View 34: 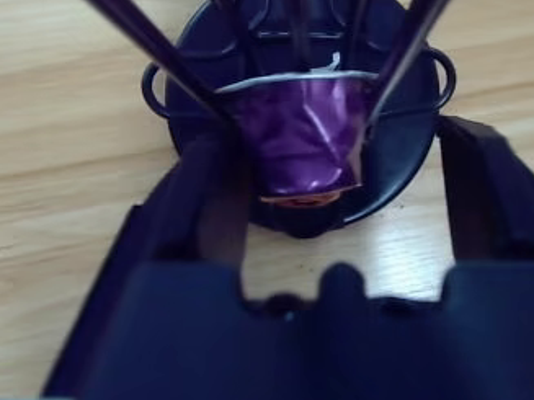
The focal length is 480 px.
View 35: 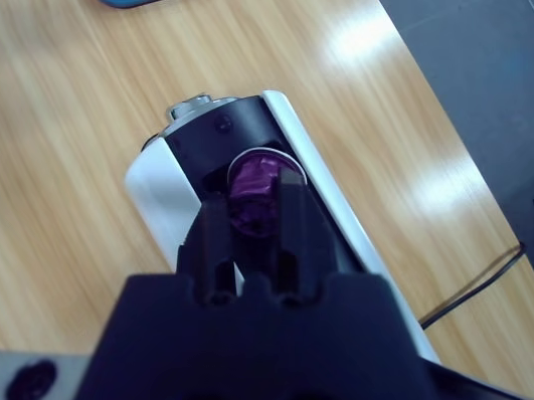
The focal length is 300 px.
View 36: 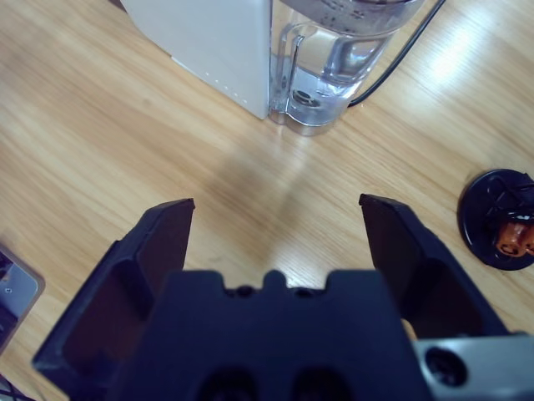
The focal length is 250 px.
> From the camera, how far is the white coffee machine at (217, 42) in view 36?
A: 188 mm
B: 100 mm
A
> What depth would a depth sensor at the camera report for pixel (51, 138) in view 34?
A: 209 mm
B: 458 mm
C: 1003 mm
A
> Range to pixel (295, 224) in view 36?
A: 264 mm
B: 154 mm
A
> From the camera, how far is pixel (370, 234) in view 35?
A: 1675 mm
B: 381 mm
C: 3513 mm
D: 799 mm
B
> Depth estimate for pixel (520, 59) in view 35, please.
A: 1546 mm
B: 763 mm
A
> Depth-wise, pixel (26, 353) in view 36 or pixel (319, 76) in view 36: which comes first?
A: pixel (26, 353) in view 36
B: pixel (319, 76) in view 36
B
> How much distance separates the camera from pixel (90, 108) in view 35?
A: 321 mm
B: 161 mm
A
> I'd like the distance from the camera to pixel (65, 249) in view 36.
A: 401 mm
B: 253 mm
B
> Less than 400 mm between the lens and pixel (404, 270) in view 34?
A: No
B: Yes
B
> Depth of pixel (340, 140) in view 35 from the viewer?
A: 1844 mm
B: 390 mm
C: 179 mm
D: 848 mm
B
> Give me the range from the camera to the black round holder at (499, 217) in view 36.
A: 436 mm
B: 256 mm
B
